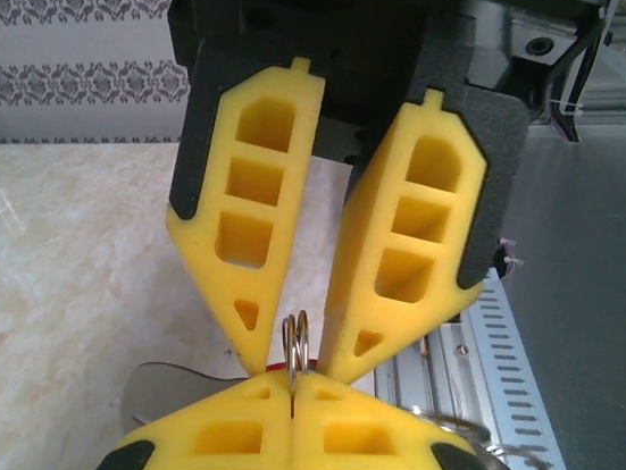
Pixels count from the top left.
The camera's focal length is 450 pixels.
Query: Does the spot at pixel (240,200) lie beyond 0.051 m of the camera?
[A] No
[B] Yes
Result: [B]
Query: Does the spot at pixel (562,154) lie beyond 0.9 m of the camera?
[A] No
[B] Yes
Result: [A]
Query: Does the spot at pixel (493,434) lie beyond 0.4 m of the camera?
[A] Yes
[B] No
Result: [B]
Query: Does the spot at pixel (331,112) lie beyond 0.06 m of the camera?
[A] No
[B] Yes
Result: [B]
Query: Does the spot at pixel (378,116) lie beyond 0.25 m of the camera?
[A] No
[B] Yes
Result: [A]
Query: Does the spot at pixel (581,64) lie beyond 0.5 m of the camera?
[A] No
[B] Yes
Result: [B]
